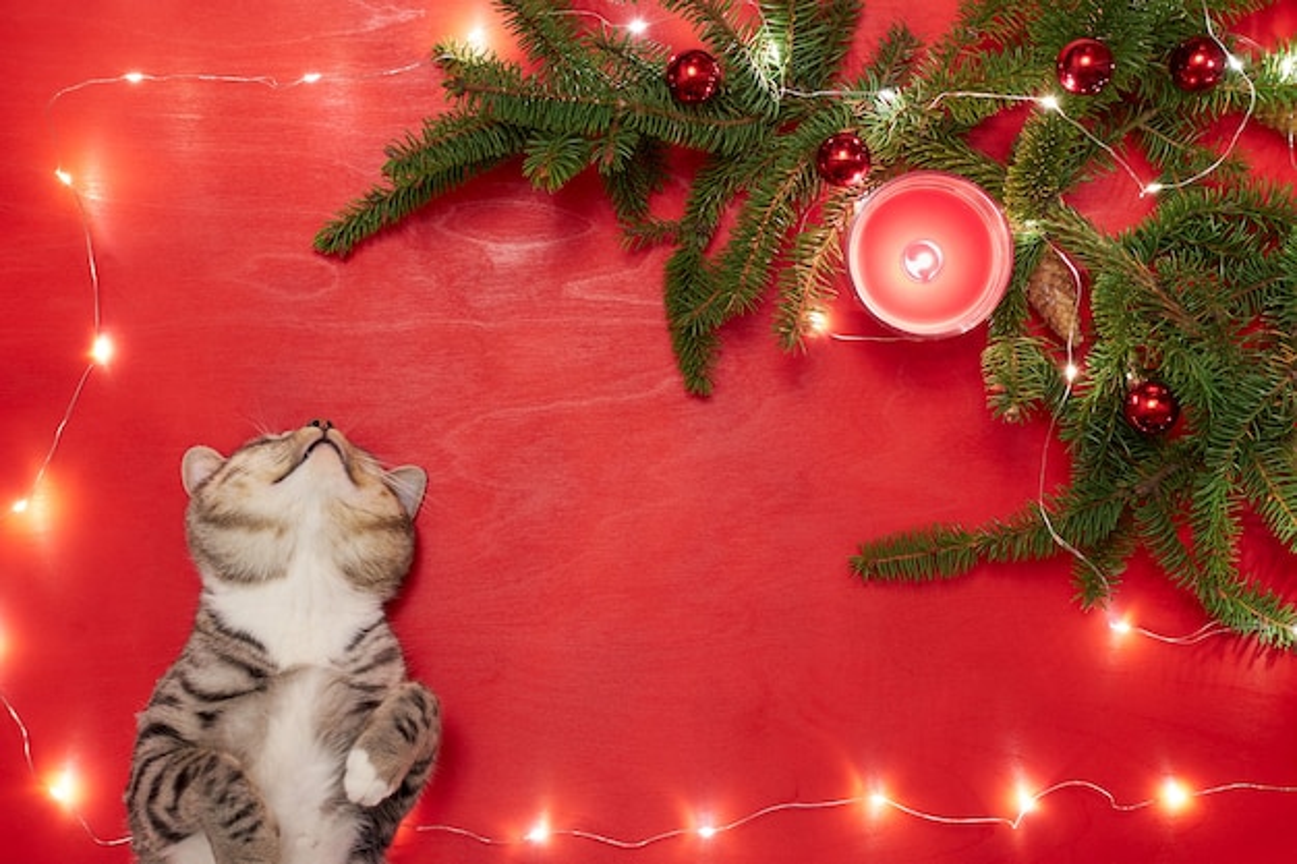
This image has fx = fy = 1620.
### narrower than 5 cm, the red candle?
nope

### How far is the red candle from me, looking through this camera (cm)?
73.5 cm

